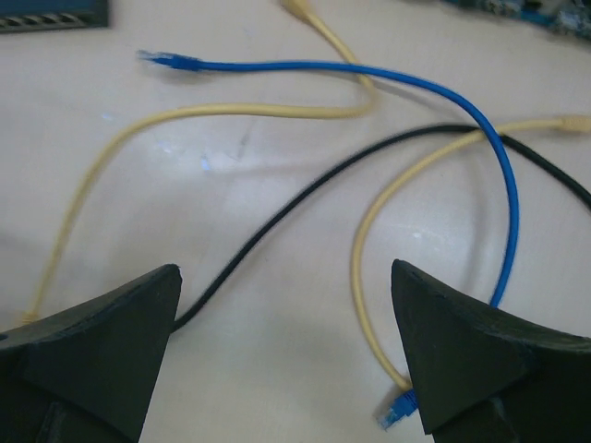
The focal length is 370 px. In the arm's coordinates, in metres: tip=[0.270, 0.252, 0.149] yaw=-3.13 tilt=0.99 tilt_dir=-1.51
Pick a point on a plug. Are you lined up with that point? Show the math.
Plug: at (404, 405)
Spot straight below the gripper: (303, 269)
Error right in the picture ~ 0.069 m
Error up in the picture ~ -0.094 m
Picture right, in the arm's axes = (cos(yaw), sin(yaw)) = (cos(-3.13), sin(-3.13)) = (-1.000, -0.012)
Picture up, in the arm's axes = (-sin(yaw), cos(yaw)) = (0.012, -1.000)
Move = error right * picture right + error up * picture up = 0.069 * (-1.000, -0.012) + (-0.094) * (0.012, -1.000) = (-0.070, 0.093) m
Target = tip + move = (0.270, 0.252) + (-0.070, 0.093) = (0.200, 0.345) m
Length of the move = sqrt((-0.070)**2 + 0.093**2) = 0.116 m
Lined up (within 0.02 m)? 0.116 >= 0.02, so no
